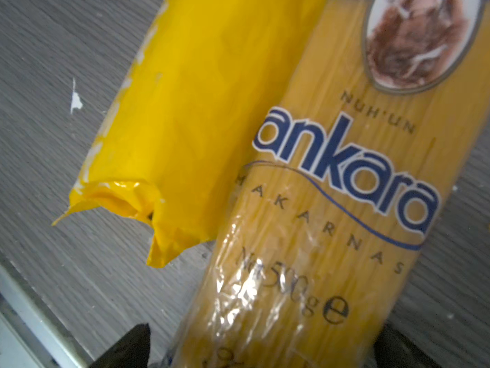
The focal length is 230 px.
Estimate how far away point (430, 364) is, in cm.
7.0
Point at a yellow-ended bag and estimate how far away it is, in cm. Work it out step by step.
Pixel: (215, 61)
Edges: (127, 76), (252, 136)
Size in pixels = sqrt((252 - 127)^2 + (136 - 76)^2) = 139 px
Actual size: about 5.1 cm
Distance = focal length * actual size / size in pixels = 230 * 5.1 / 139 = 8.4 cm
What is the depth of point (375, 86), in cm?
8.3
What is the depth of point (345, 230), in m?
0.08
